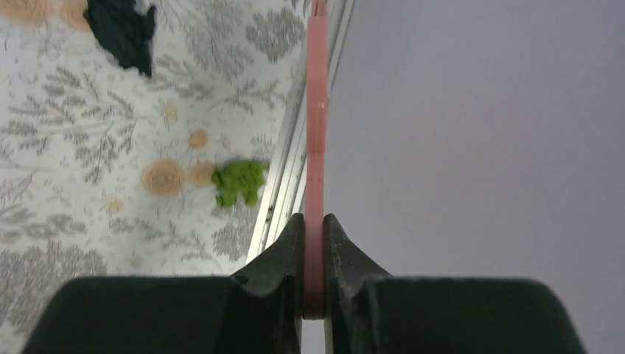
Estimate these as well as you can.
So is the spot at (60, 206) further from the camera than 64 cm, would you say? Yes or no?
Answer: No.
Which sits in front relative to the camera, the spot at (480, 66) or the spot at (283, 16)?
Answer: The spot at (480, 66).
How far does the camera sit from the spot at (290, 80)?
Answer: 36.7 cm.
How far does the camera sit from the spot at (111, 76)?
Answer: 29.3 cm.
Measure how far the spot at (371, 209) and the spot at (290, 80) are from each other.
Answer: 17.4 cm.
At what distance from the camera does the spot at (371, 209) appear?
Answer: 31.9 cm.
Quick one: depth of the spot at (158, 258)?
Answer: 34.6 cm.
